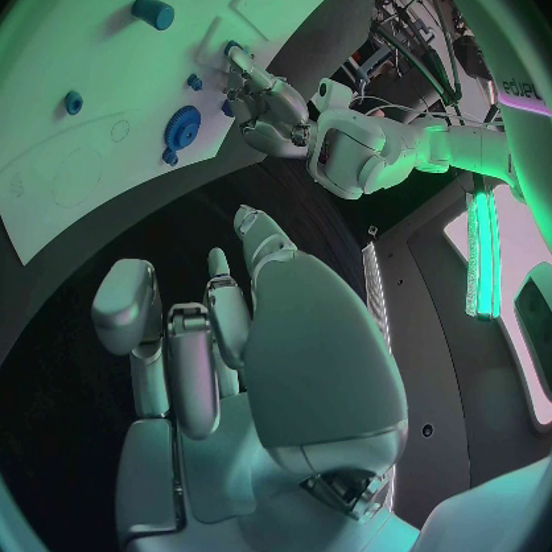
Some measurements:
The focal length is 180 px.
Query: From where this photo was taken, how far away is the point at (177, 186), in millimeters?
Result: 356 millimetres
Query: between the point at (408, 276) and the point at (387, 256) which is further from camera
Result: the point at (387, 256)
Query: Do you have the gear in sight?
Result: yes
